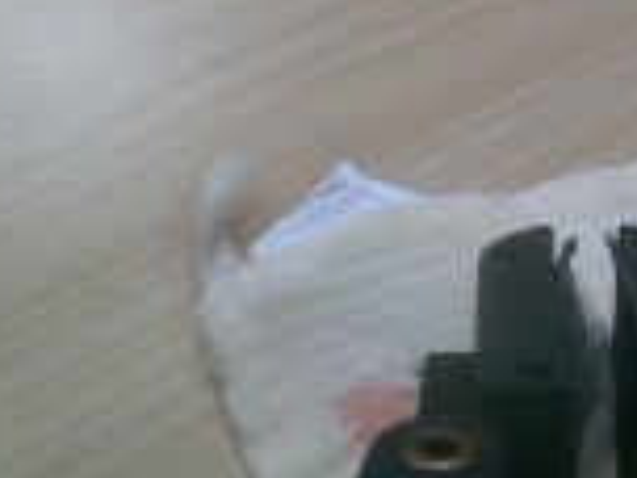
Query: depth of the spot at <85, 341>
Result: 19.1 cm
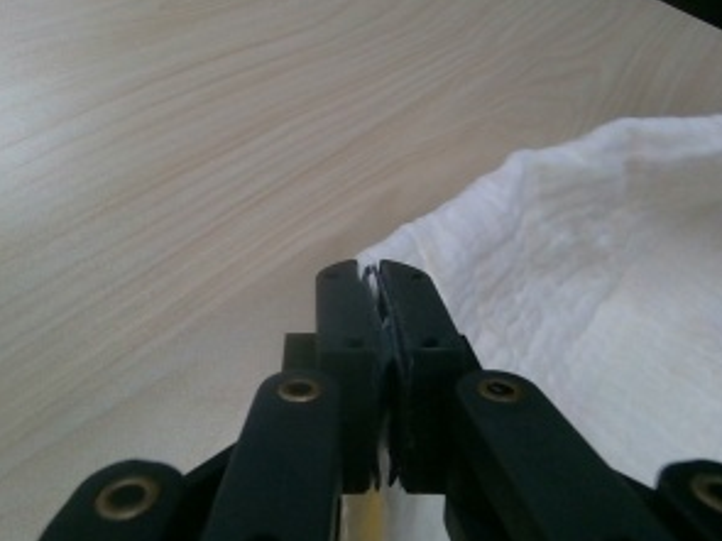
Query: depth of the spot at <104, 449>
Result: 12.9 cm
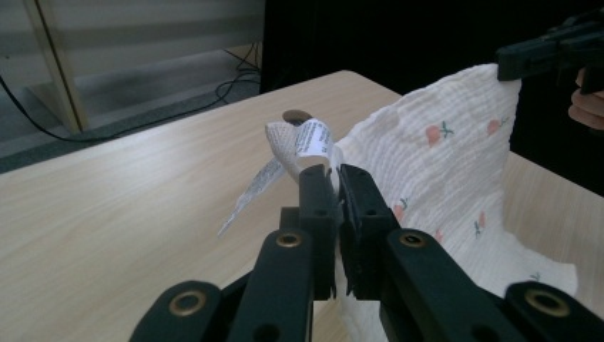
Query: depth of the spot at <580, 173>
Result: 85.4 cm
